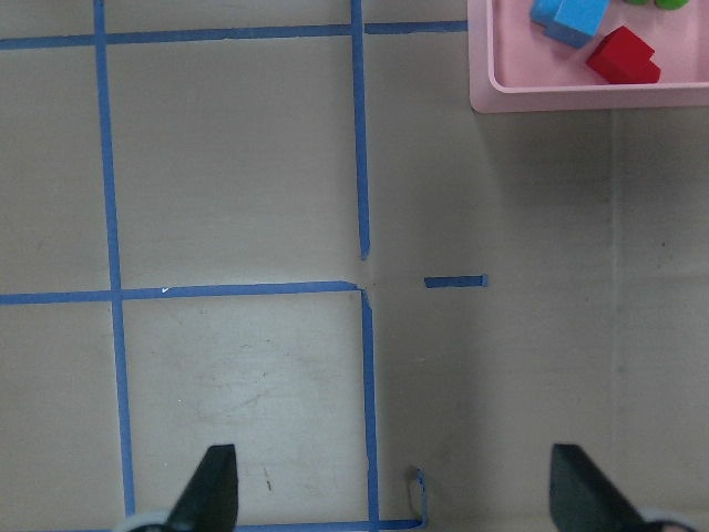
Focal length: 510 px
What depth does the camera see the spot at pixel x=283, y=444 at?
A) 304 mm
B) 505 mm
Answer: B) 505 mm
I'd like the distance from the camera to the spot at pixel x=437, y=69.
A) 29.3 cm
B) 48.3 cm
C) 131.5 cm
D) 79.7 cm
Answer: B) 48.3 cm
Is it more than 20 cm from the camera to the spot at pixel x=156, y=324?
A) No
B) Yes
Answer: B) Yes
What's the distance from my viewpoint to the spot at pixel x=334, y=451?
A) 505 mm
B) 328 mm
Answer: A) 505 mm
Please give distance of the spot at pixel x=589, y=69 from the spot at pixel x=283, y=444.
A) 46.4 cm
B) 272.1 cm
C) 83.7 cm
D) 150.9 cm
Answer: A) 46.4 cm
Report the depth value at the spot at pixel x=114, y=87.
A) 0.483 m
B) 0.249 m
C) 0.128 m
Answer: A) 0.483 m
